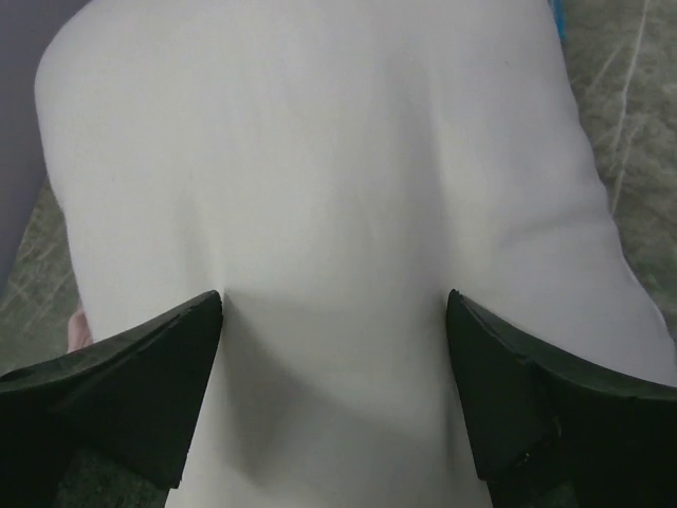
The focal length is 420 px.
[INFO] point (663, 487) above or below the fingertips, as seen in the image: below
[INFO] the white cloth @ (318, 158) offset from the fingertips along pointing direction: 45 mm
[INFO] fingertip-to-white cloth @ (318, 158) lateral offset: left: 6 mm
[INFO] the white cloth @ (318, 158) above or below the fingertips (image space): above
